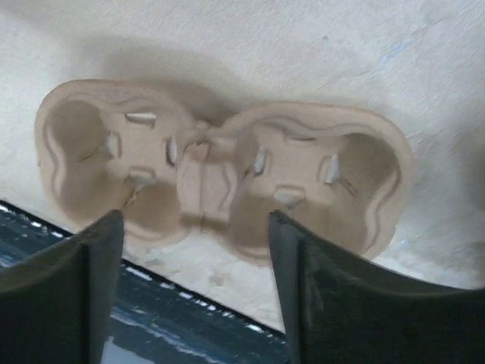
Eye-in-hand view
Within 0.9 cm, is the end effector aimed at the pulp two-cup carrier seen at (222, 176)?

no

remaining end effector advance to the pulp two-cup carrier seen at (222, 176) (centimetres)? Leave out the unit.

3.4

